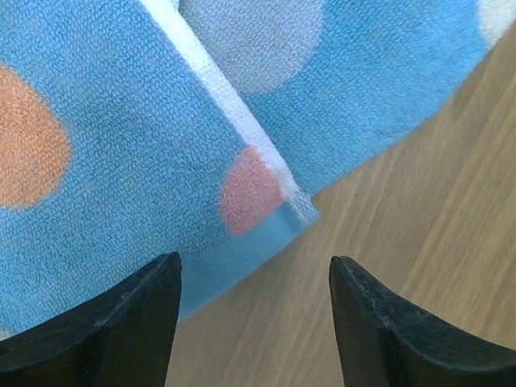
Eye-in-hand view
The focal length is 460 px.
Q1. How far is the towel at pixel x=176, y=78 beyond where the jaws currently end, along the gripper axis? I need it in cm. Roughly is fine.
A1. 5

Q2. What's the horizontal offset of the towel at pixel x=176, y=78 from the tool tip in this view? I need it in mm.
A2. left 25

